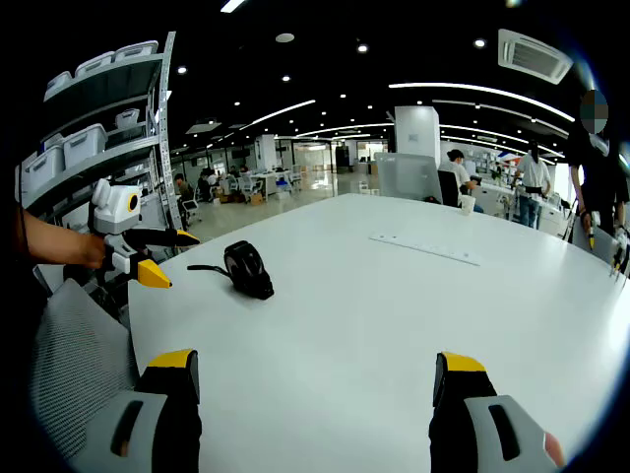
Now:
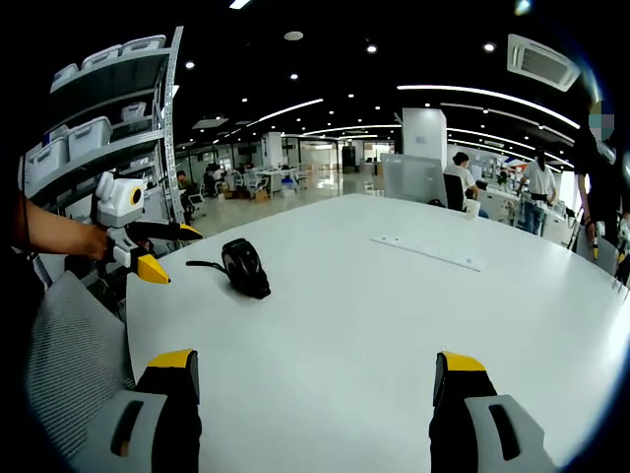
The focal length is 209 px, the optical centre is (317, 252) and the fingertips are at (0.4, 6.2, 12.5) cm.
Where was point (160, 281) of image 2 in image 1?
[162, 285]
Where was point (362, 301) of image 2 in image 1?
[364, 297]
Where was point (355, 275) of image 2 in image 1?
[356, 273]
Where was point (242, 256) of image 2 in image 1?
[245, 258]
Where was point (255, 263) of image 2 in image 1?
[258, 265]
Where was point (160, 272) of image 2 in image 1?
[162, 276]
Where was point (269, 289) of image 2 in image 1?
[272, 289]
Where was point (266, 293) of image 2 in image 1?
[269, 293]
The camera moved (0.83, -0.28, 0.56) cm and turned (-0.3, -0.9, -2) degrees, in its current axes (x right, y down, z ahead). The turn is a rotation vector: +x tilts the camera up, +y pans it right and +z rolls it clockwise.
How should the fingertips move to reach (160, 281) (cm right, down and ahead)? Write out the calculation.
Match in image 1: (162, 285)
Lens distortion: too large to triangulate
Depth ≈ 19.0 cm
Right of the camera ≈ -18.1 cm
Down from the camera ≈ 3.3 cm
From the fingertips = (right, down, depth) - fingertips = (-18.1, 3.3, 19.0) - (0.4, 6.2, 12.5) = (-18.5, -2.9, 6.5) cm
Between the fingers? no
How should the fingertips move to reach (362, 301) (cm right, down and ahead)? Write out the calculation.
Match in image 1: (364, 297)
Lens distortion: small
Corrected for the turn = (364, 297) rotated by (0.3, 0.9, 2) degrees = (366, 298)
Disparity in x = 366 - 362 = 4 px, too small to triangulate
Depth ≈ 31.3 cm
Right of the camera ≈ 7.1 cm
Down from the camera ≈ 7.5 cm
From the fingertips = (right, down, depth) - fingertips = (7.1, 7.5, 31.3) - (0.4, 6.2, 12.5) = (6.7, 1.3, 18.8) cm
Between the fingers? no
